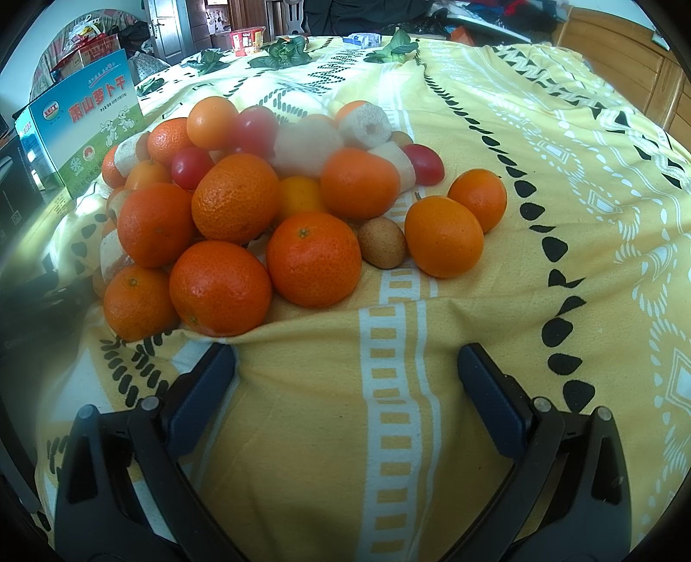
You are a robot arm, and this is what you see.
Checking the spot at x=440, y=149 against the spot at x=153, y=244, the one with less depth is the spot at x=153, y=244.
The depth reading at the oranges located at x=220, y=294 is 87 mm.
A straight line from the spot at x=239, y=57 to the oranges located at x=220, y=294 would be 946 mm long.
